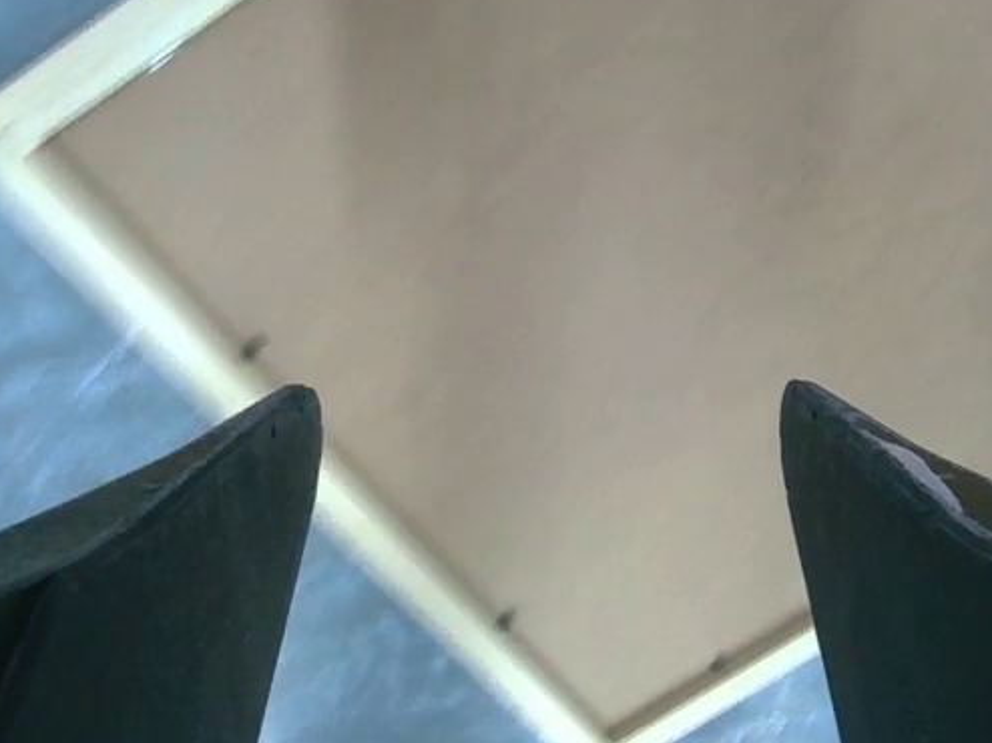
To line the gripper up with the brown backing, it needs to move 0.106 meters right.
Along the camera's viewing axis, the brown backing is 0.279 meters out.
